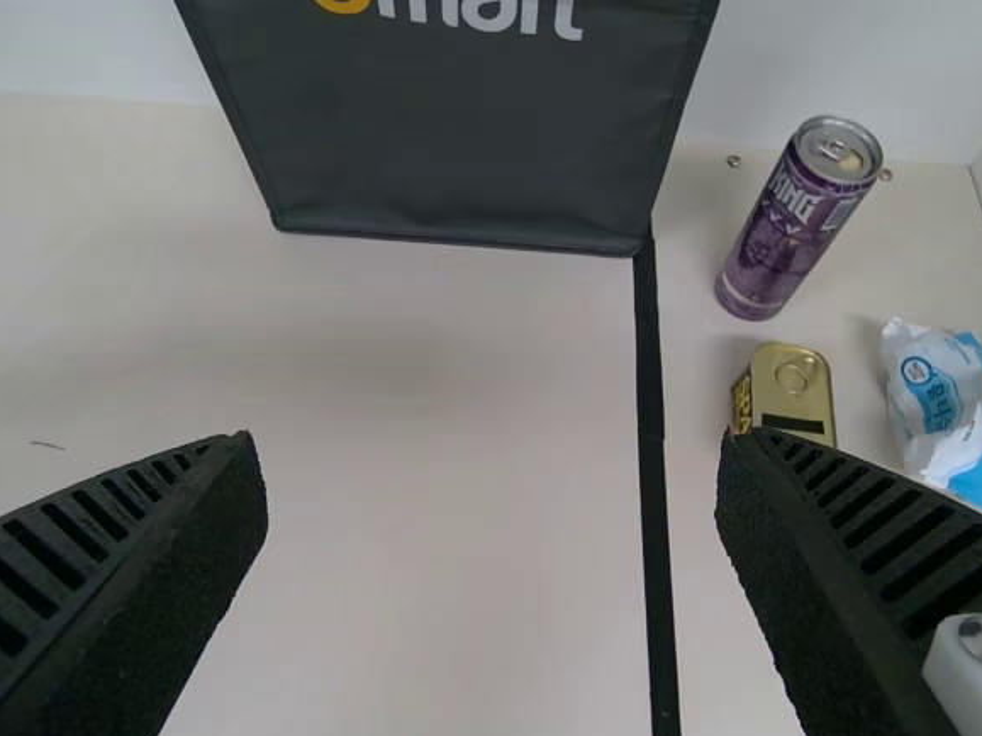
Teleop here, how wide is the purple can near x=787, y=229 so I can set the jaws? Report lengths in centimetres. I'd put it at 5.6 centimetres.
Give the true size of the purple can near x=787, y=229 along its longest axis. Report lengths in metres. Somewhere around 0.159 metres.
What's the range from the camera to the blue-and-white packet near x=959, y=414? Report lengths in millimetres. Maybe 436 millimetres.
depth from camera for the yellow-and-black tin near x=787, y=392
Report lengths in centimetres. Around 44.7 centimetres.
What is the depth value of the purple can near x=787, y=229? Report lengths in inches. Close to 16.8 inches.
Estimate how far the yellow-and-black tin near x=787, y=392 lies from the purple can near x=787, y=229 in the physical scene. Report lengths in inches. Looks like 4.2 inches.
